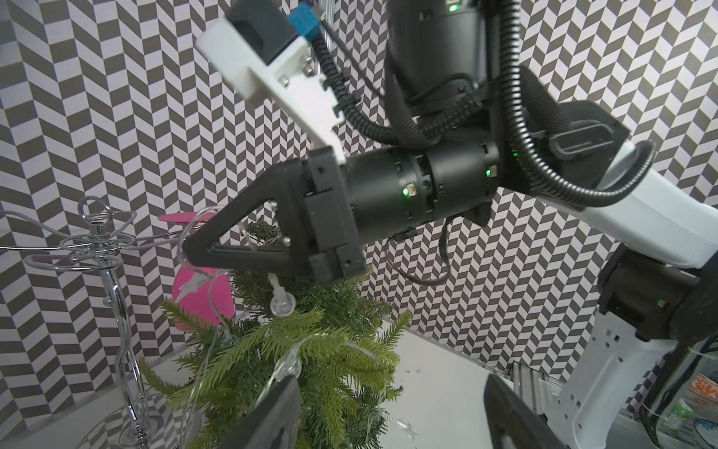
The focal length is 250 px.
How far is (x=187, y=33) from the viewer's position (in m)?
0.449

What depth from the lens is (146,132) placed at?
17.33 inches

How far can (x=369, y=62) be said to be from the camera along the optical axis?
660 mm

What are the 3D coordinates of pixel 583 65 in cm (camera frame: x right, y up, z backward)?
(43.2, 30.3, -49.8)

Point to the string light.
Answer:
(282, 305)

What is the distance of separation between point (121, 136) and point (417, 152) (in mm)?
517

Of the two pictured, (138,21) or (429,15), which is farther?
(138,21)

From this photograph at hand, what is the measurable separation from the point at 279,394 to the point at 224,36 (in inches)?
6.19

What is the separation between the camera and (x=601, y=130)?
0.531 ft

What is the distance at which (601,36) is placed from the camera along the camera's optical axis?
478 mm

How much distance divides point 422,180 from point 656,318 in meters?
0.295

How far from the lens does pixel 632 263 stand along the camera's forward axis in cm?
27.2

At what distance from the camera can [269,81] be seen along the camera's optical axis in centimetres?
13.4

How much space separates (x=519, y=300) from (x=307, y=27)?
718 millimetres

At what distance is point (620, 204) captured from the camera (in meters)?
0.208

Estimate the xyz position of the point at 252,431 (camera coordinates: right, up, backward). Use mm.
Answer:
(-29, -48, -63)

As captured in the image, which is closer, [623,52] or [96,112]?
[96,112]

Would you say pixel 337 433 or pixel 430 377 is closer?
pixel 337 433
